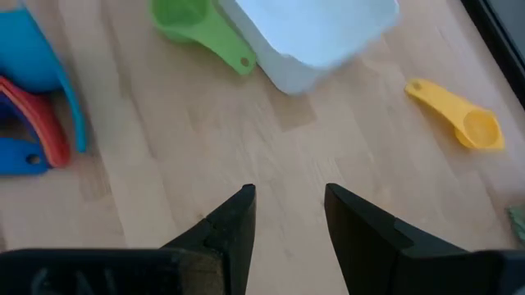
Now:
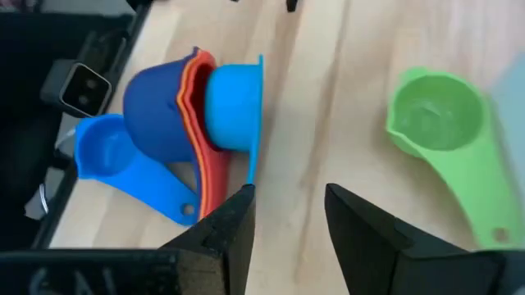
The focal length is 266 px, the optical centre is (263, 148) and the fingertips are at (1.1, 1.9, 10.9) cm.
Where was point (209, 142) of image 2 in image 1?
[22, 90]
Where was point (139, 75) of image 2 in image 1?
out of view
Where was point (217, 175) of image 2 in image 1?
[48, 121]
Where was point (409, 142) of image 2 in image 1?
[178, 30]
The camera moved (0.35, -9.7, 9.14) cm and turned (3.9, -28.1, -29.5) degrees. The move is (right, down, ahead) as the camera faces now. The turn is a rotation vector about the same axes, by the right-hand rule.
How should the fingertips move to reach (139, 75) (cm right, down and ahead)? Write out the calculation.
In image 1: out of view, so can't triangulate
Depth ~ 19.8 cm
Right of the camera ~ -9.4 cm
Down from the camera ~ -5.5 cm
From the fingertips = (right, down, depth) - fingertips = (-9.4, -5.5, 19.8) - (1.1, 1.9, 10.9) = (-10.5, -7.4, 8.9) cm
Between the fingers? no
